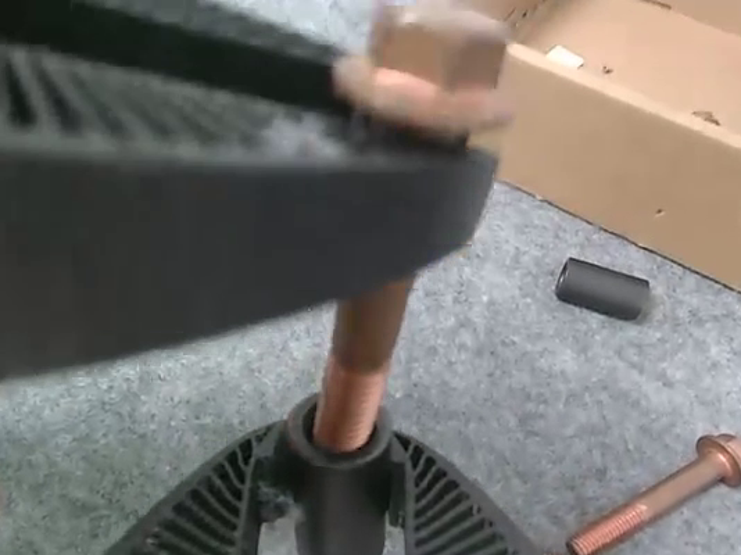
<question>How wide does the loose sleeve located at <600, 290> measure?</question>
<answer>The loose sleeve located at <600, 290> has a width of 18 mm.</answer>
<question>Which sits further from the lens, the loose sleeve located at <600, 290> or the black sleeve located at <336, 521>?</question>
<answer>From the camera's viewpoint, the farther of the black sleeve located at <336, 521> and the loose sleeve located at <600, 290> is the loose sleeve.</answer>
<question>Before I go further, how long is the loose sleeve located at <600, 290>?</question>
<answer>From one end to the other, the loose sleeve located at <600, 290> is roughly 37 mm.</answer>
